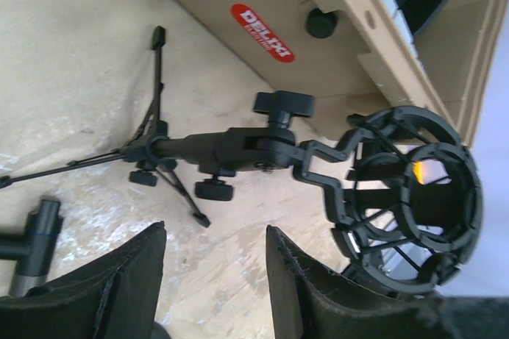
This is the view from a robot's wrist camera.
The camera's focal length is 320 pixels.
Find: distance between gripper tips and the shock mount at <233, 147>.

My estimate: 1.6 inches.

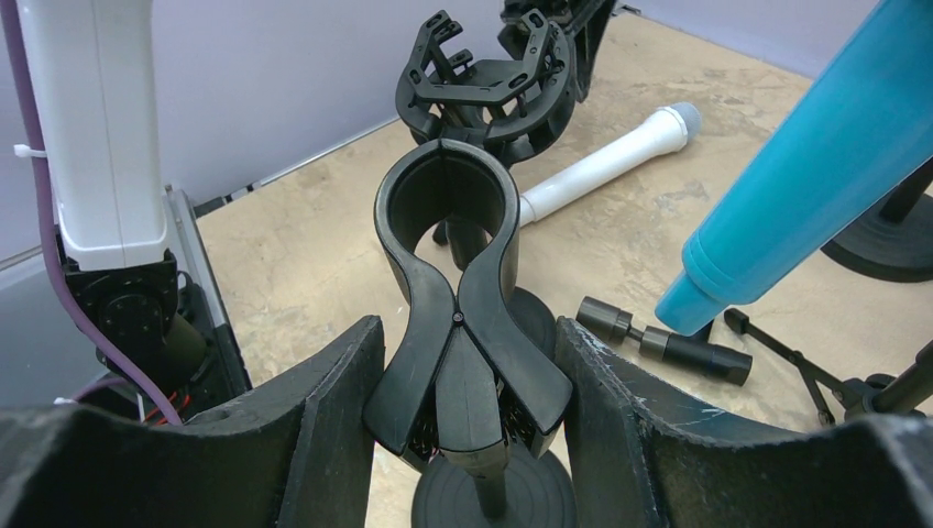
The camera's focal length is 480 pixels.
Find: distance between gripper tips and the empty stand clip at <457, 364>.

My estimate: 1.3 inches.

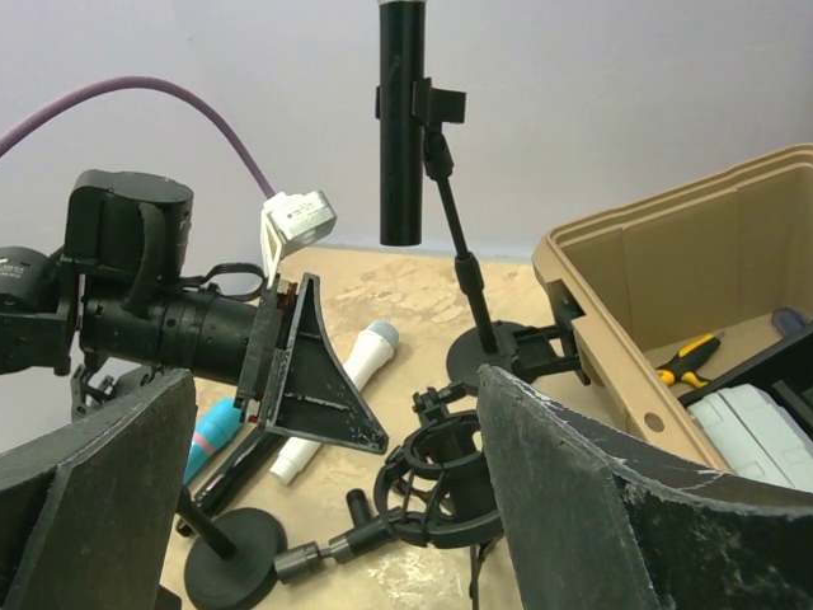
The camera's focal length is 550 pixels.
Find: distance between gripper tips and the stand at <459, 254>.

My estimate: 16.6 inches.

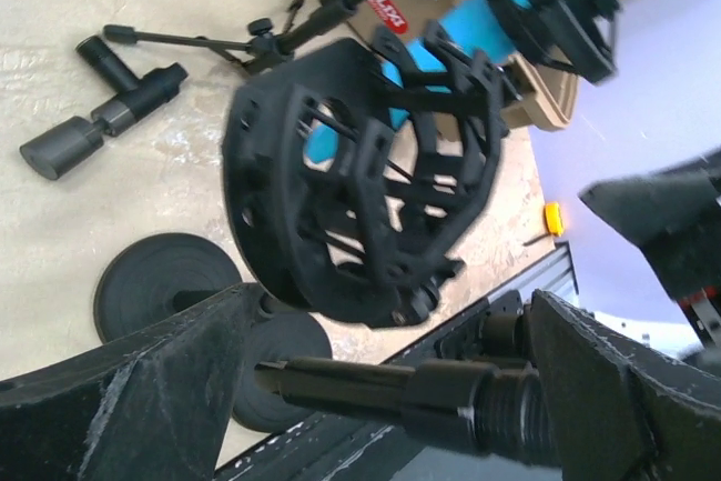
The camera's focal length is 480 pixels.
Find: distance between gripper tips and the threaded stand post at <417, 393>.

My estimate: 4.8 inches.

